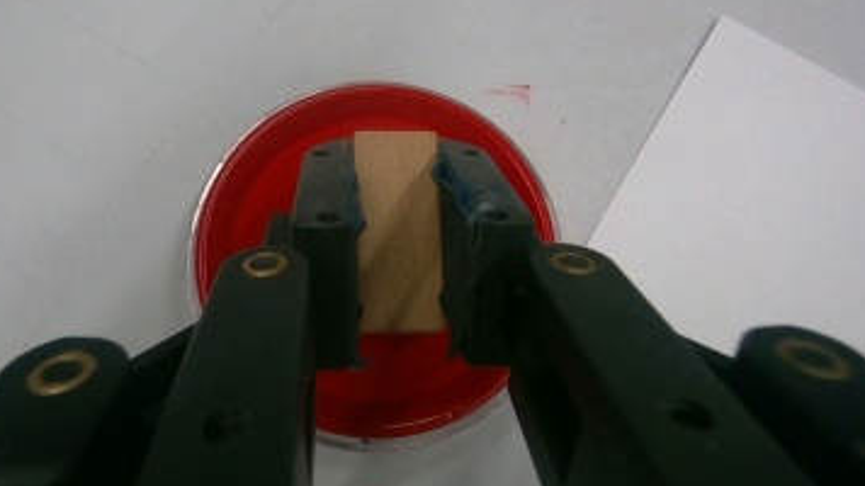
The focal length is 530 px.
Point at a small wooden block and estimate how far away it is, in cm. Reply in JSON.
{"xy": [394, 154], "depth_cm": 10.1}
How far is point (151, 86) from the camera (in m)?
0.14
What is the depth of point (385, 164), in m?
0.10
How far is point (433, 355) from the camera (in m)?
0.10
